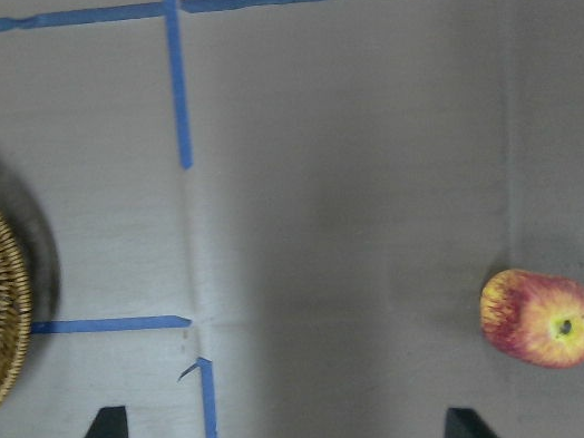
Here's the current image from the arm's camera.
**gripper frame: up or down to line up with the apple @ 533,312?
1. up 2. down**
2. down

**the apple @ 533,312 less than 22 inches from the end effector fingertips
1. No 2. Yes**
2. Yes

